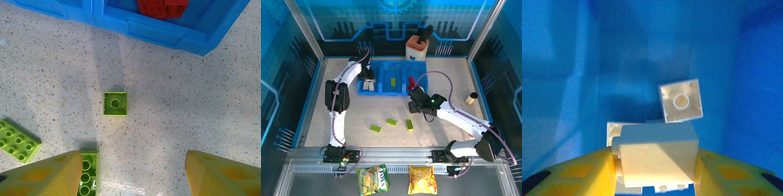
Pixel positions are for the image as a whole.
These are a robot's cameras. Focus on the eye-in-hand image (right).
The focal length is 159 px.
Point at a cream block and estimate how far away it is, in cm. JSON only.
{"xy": [657, 153], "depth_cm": 8.2}
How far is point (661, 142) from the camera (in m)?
0.08
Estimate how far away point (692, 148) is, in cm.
8.0
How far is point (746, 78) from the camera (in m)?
0.14
